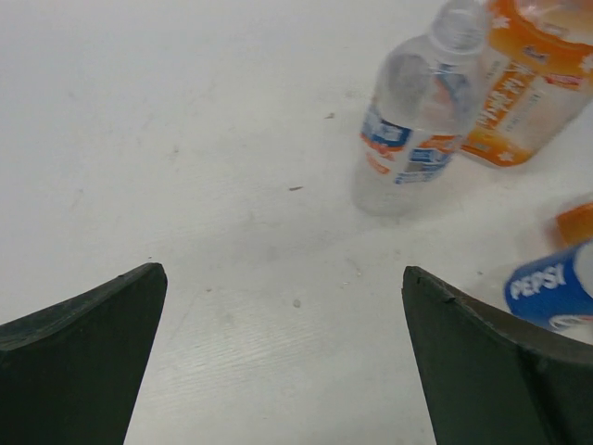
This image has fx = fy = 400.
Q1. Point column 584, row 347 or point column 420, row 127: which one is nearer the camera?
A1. point column 584, row 347

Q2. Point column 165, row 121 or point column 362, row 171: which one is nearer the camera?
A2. point column 362, row 171

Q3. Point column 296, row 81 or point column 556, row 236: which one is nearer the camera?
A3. point column 556, row 236

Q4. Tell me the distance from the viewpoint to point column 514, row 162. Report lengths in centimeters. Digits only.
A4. 38.2

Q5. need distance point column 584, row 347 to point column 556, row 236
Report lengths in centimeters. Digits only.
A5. 34.7

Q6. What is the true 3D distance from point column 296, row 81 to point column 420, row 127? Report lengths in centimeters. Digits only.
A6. 21.9

